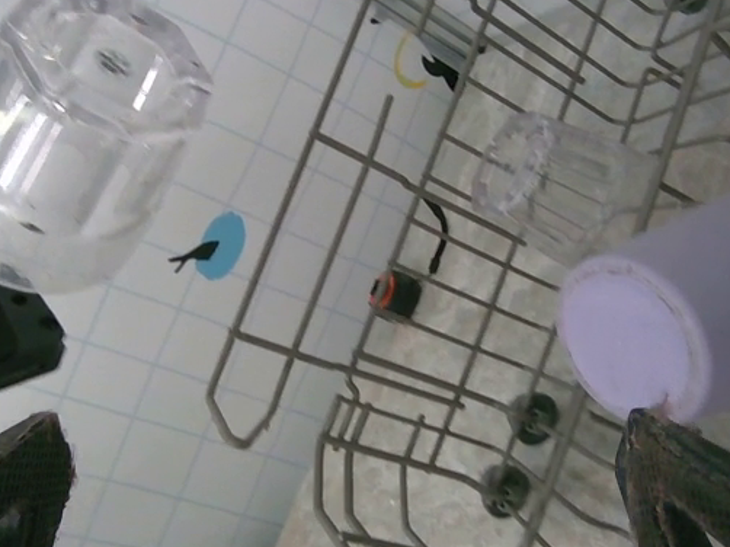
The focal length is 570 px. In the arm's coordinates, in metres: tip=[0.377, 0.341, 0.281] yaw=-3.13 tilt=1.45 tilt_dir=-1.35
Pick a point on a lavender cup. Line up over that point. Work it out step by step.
Lavender cup: at (674, 314)
Spot straight below the gripper: right of the image
Error right in the image ≈ 0.017 m (measured in the arm's xy plane; from this camera angle, the point appears left of the landing spot)
Error up in the image ≈ 0.068 m
Image right, in the arm's axes = (cos(yaw), sin(yaw)) = (cos(-3.13), sin(-3.13)) = (-1.000, -0.012)
Image up, in the arm's axes = (-sin(yaw), cos(yaw)) = (0.012, -1.000)
Move = error right · image right + error up · image up = 0.017 · (-1.000, -0.012) + 0.068 · (0.012, -1.000) = (-0.016, -0.068) m
Goal = tip + move = (0.377, 0.341) + (-0.016, -0.068) = (0.361, 0.273) m
Length of the move = √((-0.016)² + (-0.068)²) = 0.070 m
Lined up already (within 0.02 m)? 0.070 ≥ 0.02, so no
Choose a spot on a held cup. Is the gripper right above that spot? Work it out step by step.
Held cup: at (77, 133)
Spot straight below the gripper: right of the image
Error right in the image ≈ -0.037 m
Error up in the image ≈ 0.096 m
Image right, in the arm's axes = (cos(yaw), sin(yaw)) = (cos(-3.13), sin(-3.13)) = (-1.000, -0.012)
Image up, in the arm's axes = (-sin(yaw), cos(yaw)) = (0.012, -1.000)
Move = error right · image right + error up · image up = -0.037 · (-1.000, -0.012) + 0.096 · (0.012, -1.000) = (0.038, -0.096) m
Goal = tip + move = (0.377, 0.341) + (0.038, -0.096) = (0.415, 0.245) m
Length of the move = √(0.038² + (-0.096)²) = 0.103 m
Lined up (within 0.02 m)? 0.103 ≥ 0.02, so no
